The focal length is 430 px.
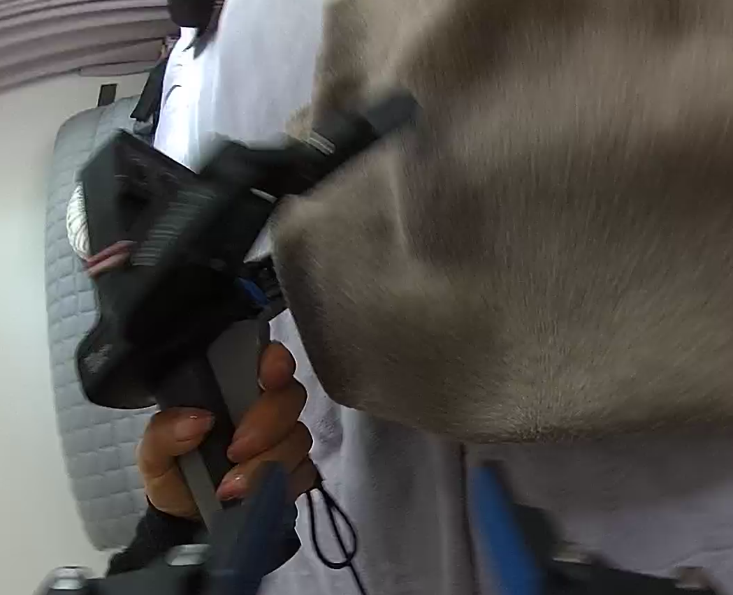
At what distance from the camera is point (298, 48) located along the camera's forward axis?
293mm

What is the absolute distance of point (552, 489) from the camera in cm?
14.7

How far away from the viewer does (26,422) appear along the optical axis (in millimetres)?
1087

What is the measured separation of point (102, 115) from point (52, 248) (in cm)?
57.4

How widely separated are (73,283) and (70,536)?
863 mm

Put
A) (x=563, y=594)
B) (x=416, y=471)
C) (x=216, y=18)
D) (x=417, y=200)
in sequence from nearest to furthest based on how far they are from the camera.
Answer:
(x=563, y=594), (x=417, y=200), (x=416, y=471), (x=216, y=18)

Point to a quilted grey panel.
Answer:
(90,320)

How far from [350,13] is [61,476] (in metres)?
1.552

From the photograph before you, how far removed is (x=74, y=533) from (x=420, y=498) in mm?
1502

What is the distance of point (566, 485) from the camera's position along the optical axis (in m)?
0.141

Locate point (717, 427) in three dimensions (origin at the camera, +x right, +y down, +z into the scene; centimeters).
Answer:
(9.8, 3.2, 8.7)

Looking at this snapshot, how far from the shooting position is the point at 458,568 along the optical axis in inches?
7.64

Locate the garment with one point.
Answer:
(635, 201)

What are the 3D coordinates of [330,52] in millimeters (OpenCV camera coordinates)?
(-22, -144, 221)

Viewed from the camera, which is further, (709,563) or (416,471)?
(416,471)

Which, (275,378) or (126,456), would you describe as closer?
(275,378)

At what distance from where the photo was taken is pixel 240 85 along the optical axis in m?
0.412

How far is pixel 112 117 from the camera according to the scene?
131.7cm

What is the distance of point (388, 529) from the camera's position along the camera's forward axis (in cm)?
24.5
